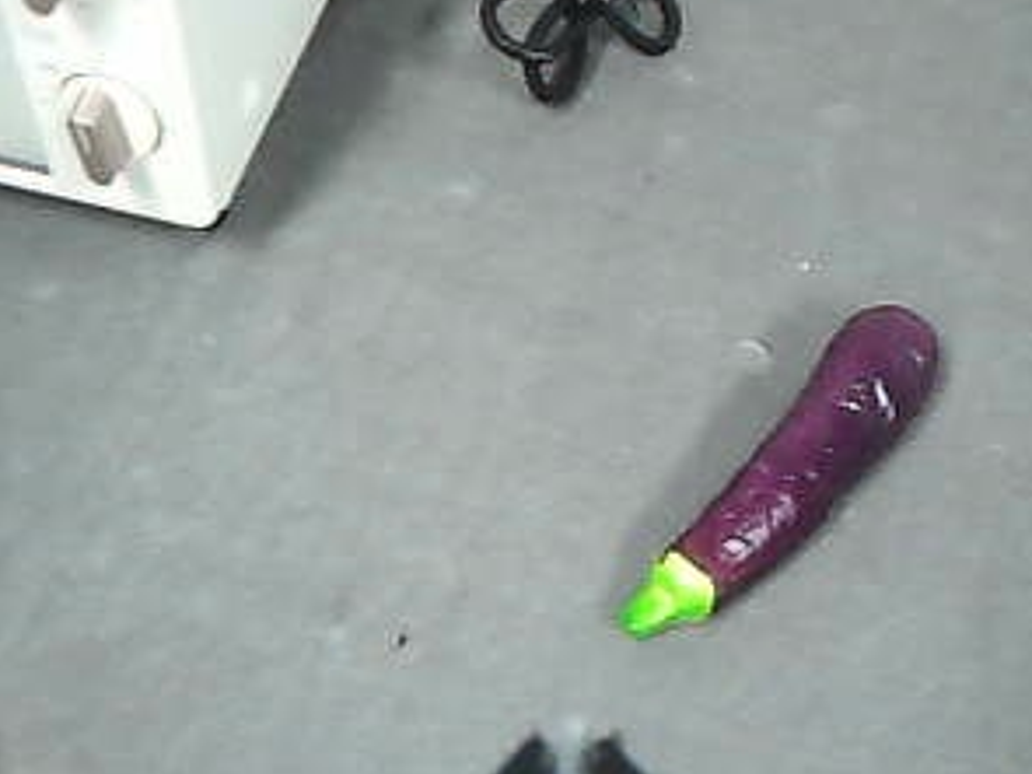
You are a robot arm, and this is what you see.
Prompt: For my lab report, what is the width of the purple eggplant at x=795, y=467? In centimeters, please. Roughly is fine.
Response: I'd estimate 3 cm.

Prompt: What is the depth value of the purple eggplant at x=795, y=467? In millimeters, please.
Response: It's 547 mm away.

